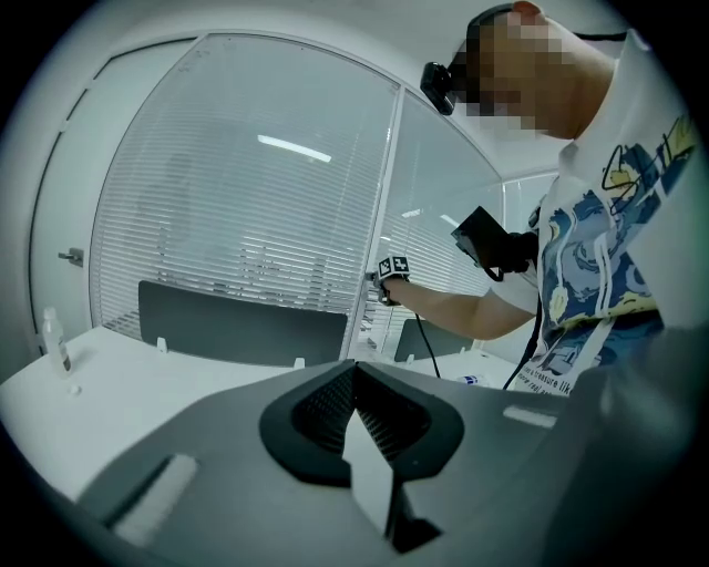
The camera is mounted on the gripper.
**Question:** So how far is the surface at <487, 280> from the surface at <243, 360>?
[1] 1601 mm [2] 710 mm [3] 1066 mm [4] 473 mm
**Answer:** [1]

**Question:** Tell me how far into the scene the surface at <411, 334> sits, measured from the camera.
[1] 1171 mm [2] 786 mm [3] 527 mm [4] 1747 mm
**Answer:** [2]

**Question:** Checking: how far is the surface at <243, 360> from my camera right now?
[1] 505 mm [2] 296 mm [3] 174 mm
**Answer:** [1]

